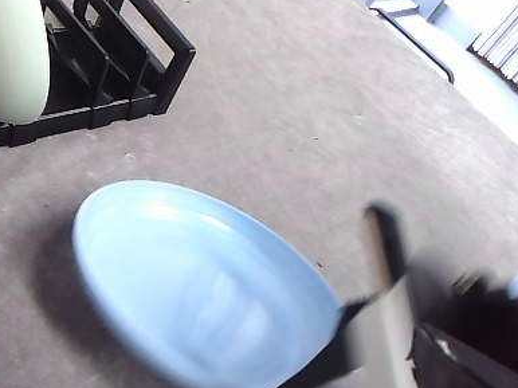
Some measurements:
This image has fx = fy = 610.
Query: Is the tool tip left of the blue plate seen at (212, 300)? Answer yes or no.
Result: Yes.
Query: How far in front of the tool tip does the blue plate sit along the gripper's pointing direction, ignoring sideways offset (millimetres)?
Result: 296 mm.
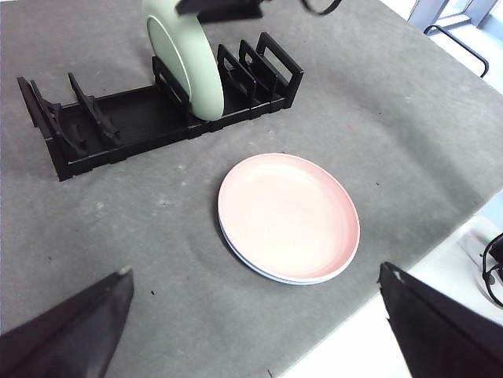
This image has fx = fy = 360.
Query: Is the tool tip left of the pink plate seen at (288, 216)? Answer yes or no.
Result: Yes.
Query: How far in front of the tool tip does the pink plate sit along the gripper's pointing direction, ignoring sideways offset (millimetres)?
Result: 360 mm.
